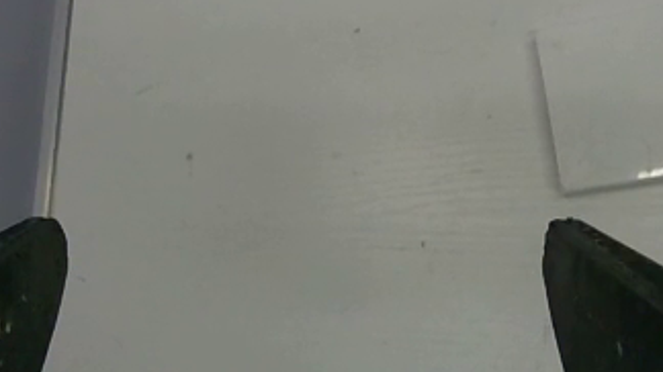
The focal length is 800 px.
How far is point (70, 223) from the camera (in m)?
0.427
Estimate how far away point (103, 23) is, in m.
0.448
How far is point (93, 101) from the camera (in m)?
0.438
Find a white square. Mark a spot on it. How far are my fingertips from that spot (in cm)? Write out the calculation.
Where the fingertips would meet: pixel (301, 233), depth ~ 14.9 cm
White square: pixel (639, 84), depth ~ 34.3 cm
Ahead = object depth - fingertip depth = 34.3 - 14.9 = 19.4 cm
Right of the fingertips ~ 13.8 cm
Down from the fingertips ~ -4.2 cm
Total distance = sqrt(ahead**2 + right**2 + down**2) = sqrt(19.4**2 + 13.8**2 + (-4.2)**2) = 24.2 cm
